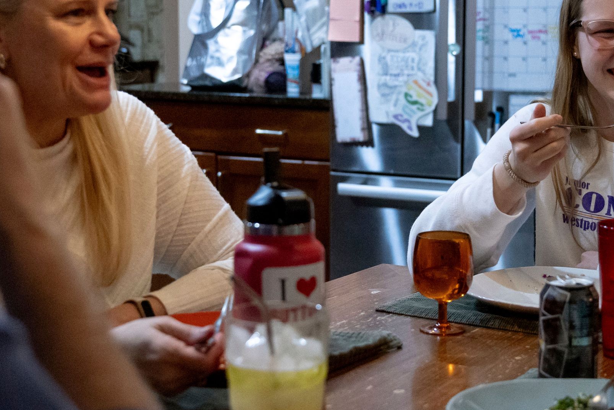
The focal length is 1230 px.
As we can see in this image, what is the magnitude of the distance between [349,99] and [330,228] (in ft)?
1.48

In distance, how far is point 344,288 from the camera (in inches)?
74.0

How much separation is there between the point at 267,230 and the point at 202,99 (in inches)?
125

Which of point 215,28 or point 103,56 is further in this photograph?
point 215,28

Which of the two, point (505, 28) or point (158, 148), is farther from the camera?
point (505, 28)

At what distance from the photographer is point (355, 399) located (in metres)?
1.30

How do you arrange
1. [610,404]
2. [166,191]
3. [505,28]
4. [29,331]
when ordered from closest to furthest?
[29,331]
[610,404]
[166,191]
[505,28]

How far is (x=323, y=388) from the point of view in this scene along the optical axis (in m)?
1.07

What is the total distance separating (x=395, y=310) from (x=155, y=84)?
3.30 m

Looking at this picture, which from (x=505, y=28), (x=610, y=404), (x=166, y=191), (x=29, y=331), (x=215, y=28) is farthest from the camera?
(x=215, y=28)

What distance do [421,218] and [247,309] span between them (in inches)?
41.4

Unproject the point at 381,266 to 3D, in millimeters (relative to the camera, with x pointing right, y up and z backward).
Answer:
(120, -99, -1975)

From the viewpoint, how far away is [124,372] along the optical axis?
704 mm

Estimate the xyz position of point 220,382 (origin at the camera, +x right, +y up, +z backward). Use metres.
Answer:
(-0.09, -0.19, -1.34)

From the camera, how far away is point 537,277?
1779 mm

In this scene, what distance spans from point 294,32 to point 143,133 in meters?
2.53

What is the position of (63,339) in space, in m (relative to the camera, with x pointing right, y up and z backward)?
(-0.14, -0.08, -0.70)

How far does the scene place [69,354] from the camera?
0.70 m

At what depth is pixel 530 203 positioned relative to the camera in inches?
84.3

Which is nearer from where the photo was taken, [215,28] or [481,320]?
[481,320]

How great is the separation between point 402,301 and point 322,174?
229 centimetres

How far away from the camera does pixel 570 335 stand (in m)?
1.32

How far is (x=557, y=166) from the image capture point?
2068mm
